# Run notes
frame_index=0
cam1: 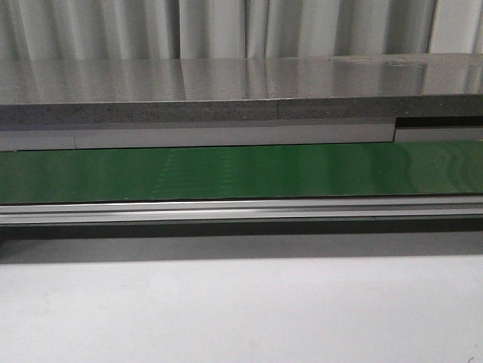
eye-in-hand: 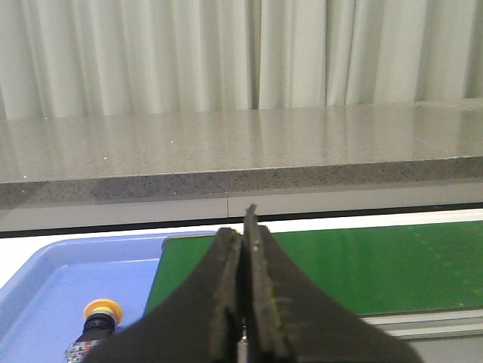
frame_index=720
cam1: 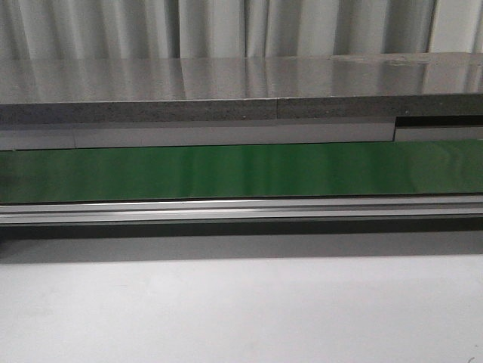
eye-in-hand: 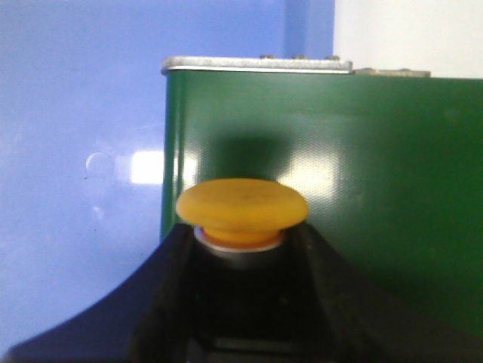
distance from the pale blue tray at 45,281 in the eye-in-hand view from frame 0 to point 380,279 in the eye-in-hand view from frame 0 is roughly 39.9 cm
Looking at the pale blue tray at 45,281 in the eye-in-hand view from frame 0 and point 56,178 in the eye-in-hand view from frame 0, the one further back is point 56,178 in the eye-in-hand view from frame 0.
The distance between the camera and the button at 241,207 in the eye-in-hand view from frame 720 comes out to 11.0 cm.
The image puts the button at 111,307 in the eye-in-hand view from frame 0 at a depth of 38.8 cm.
